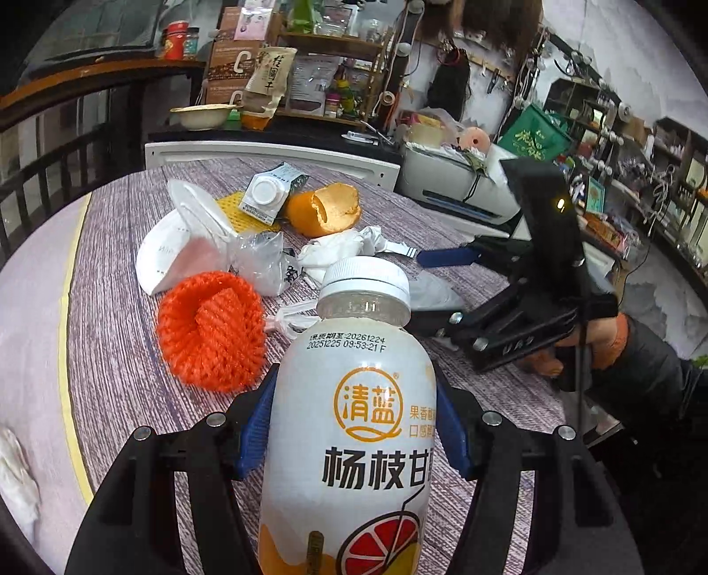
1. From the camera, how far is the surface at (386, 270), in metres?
0.109
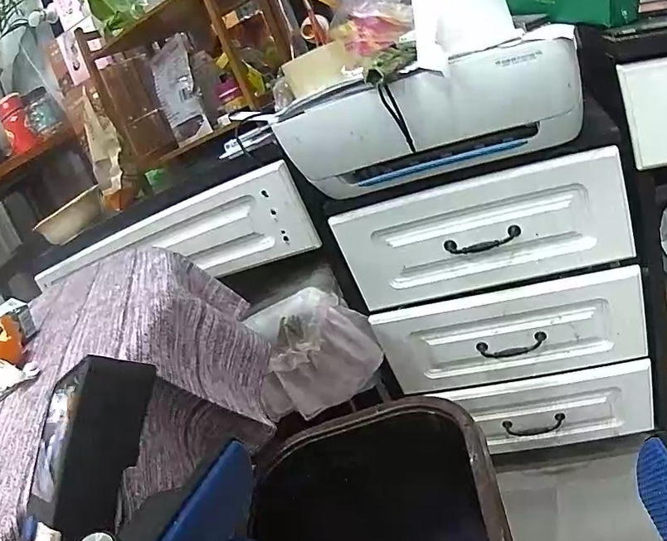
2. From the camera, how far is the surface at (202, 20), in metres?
0.958
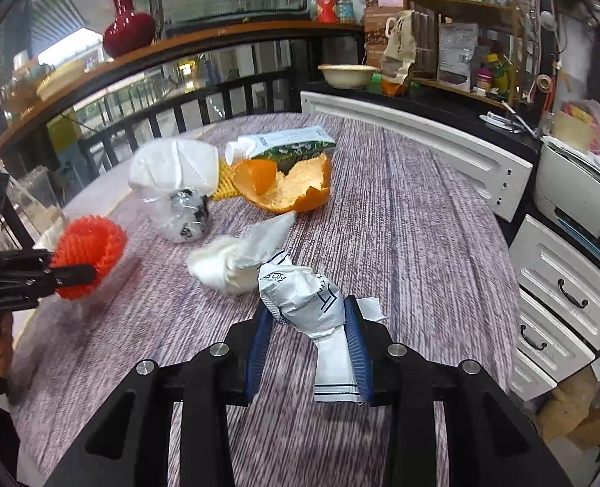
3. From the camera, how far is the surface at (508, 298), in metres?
0.155
